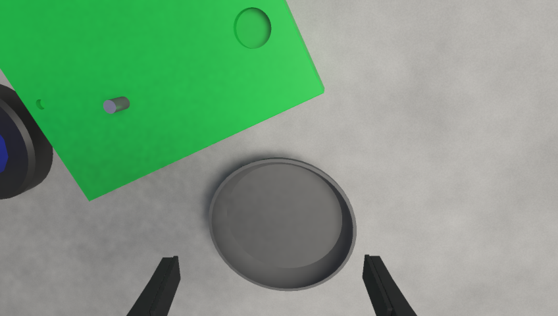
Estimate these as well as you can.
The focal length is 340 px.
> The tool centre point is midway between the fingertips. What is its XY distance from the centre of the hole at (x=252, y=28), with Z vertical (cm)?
9.7 centimeters.
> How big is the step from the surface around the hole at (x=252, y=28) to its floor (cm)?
0.6 centimeters.
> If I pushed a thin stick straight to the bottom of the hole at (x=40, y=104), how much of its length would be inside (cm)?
0.4 centimeters.
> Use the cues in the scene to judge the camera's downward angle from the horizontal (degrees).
70 deg.
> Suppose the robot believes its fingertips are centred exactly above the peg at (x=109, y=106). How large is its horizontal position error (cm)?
12.2 centimeters.
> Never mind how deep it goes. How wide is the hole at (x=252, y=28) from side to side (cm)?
2.2 centimeters.
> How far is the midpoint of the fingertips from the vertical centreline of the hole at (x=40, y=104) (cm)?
17.8 centimeters.
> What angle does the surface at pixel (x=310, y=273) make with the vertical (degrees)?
29 deg.
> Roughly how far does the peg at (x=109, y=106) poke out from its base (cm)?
1.5 centimeters.
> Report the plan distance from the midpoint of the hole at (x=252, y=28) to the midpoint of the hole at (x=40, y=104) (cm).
15.4 centimeters.
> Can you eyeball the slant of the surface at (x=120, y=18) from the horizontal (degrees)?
0 deg.
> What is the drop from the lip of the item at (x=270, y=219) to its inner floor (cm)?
1.5 centimeters.
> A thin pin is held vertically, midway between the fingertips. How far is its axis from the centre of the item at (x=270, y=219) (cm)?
3.8 centimeters.
